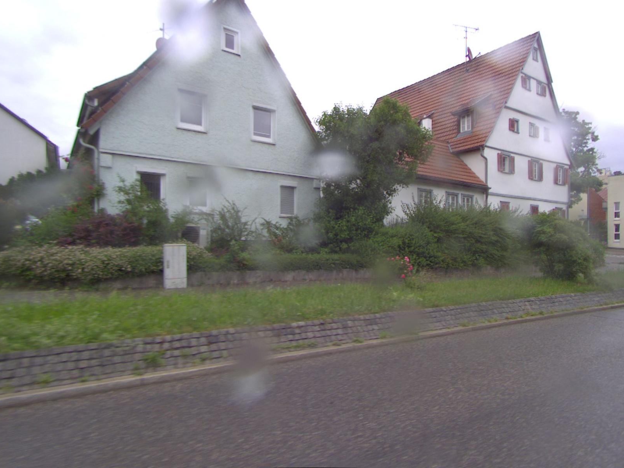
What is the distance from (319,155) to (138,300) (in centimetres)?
955

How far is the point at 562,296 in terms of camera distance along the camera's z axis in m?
8.81

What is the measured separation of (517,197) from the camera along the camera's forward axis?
21748 mm

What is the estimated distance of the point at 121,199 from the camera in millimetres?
9547

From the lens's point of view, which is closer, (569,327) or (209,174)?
(569,327)

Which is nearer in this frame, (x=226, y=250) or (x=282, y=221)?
(x=226, y=250)

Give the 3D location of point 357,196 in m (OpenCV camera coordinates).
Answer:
(1.59, -1.24, 13.35)

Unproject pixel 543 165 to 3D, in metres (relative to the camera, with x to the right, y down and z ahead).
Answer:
(14.16, -4.02, 23.30)

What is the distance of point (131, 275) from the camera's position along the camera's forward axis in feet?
28.2

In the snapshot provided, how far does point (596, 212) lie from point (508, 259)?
61267 mm

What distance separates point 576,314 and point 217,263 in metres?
8.04

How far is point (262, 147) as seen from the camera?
12.8 meters

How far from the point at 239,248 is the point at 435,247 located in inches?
275

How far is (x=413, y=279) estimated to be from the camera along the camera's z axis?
26.4 ft

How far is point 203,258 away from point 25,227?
5077mm

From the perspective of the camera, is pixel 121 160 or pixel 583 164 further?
pixel 583 164

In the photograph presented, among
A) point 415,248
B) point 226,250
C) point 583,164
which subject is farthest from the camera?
point 583,164

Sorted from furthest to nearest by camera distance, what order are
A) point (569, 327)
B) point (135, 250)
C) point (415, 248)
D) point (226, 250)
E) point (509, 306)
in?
point (415, 248), point (226, 250), point (135, 250), point (509, 306), point (569, 327)

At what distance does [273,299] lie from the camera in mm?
6429

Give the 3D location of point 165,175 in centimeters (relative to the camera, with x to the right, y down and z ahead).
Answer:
(-419, -162, 1106)

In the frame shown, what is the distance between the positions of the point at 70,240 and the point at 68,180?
3.47m

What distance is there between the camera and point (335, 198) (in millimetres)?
13248

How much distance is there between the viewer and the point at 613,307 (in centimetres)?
894
